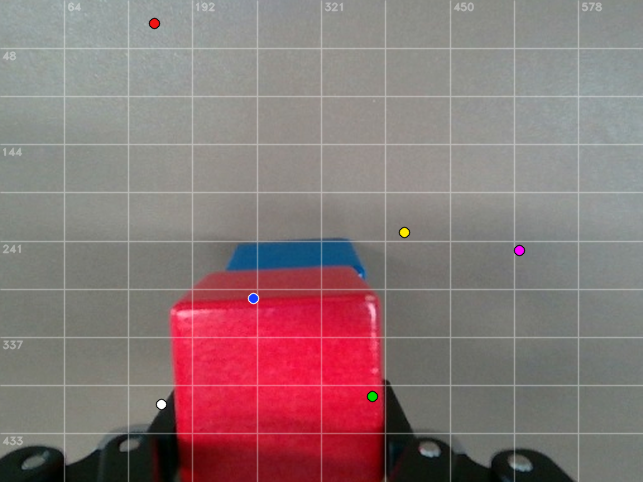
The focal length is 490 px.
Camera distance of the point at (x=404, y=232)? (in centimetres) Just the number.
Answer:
21.5
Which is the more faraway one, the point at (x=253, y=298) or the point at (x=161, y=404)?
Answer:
point at (x=161, y=404)
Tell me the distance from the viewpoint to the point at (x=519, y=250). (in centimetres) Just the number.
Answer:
22.0
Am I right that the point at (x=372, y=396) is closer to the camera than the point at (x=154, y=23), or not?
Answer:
Yep
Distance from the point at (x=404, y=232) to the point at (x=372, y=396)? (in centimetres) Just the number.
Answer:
10.6
